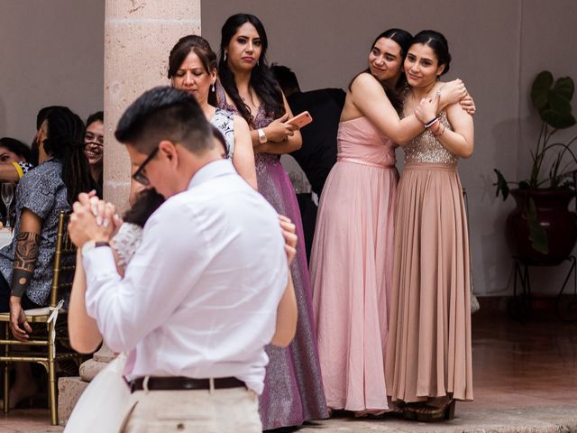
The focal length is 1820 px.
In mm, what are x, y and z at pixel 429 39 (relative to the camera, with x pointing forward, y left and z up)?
(7373, -571, 717)

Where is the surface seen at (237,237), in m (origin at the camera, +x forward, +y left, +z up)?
(3.26, 0.09, -0.04)

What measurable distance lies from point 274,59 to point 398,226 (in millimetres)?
5564

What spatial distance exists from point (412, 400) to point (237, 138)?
1764mm

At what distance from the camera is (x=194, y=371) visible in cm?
328

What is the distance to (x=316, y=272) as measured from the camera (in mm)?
7718

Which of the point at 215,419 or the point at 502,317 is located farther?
the point at 502,317

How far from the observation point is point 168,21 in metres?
7.11

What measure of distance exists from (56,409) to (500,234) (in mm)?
7252

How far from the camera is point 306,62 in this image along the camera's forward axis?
43.2 feet

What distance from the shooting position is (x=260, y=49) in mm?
7200

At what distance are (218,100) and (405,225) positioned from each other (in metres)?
1.02

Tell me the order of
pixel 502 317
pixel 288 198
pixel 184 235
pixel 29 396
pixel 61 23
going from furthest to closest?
pixel 502 317
pixel 61 23
pixel 29 396
pixel 288 198
pixel 184 235

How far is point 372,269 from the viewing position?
759 centimetres

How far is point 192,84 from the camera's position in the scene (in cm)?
621

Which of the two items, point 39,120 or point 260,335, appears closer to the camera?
point 260,335

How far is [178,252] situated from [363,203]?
14.7ft

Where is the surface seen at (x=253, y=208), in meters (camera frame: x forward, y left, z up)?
(3.34, 0.06, 0.01)

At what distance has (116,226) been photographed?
350 cm

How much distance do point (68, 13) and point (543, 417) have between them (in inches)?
211

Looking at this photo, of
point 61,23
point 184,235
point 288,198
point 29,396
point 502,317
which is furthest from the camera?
point 502,317

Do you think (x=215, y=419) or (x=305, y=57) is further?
(x=305, y=57)

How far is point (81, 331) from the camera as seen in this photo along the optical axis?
3481mm
